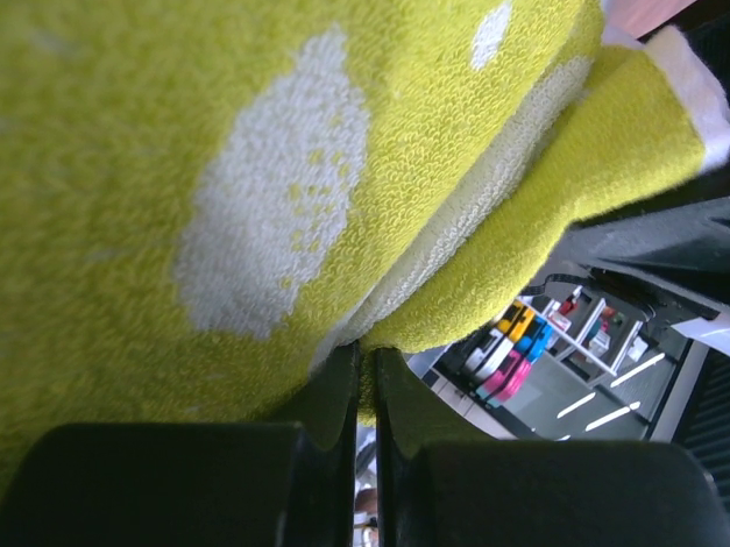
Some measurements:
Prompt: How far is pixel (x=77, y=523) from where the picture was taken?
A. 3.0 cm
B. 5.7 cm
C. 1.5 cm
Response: A. 3.0 cm

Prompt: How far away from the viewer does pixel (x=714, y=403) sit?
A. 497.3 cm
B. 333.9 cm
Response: B. 333.9 cm

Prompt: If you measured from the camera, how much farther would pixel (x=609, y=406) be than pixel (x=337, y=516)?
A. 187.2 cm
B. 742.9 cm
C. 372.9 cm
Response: C. 372.9 cm

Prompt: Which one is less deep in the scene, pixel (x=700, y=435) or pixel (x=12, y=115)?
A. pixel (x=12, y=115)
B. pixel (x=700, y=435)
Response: A. pixel (x=12, y=115)

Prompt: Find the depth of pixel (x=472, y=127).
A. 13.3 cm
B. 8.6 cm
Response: B. 8.6 cm

